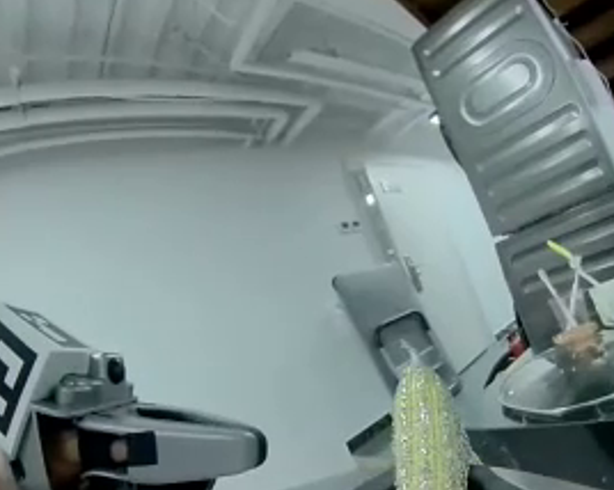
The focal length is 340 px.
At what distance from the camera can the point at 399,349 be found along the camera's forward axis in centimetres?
220.1

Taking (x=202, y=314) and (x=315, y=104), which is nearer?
(x=202, y=314)

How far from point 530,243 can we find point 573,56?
0.674 metres

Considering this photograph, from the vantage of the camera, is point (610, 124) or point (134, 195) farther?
point (134, 195)

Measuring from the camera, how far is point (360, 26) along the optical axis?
2048mm

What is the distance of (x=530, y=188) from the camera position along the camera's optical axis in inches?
37.54

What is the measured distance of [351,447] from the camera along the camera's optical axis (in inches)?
79.32

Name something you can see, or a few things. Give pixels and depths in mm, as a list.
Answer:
- lid (587, 372): 376 mm

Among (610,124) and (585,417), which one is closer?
(585,417)

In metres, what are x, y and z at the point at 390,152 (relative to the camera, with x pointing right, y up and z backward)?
(0.769, 0.919, -3.330)

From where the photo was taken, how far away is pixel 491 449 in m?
0.388

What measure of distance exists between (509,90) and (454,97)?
8.48 inches

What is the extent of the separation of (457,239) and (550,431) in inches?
126.91

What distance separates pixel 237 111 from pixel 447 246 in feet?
7.137

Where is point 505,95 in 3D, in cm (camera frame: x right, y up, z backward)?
(60.9, 52.5, -98.7)

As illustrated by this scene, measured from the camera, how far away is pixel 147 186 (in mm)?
2188

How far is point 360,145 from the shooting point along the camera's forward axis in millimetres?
3176

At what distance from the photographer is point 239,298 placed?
7.088 ft
